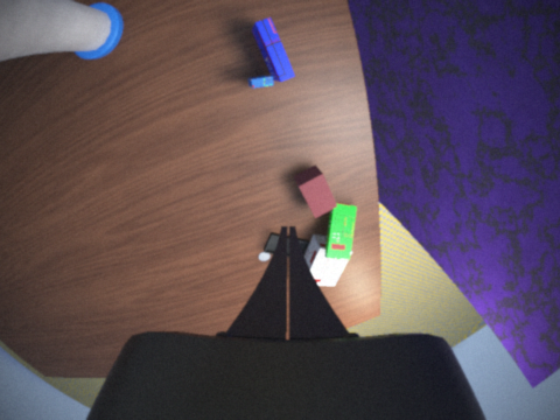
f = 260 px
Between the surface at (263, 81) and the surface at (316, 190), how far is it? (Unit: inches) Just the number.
7.9
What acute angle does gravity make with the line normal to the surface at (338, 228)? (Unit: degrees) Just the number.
31
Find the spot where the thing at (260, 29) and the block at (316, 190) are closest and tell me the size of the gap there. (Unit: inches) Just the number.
6.4
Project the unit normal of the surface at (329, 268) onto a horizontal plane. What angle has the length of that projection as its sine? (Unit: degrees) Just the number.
0
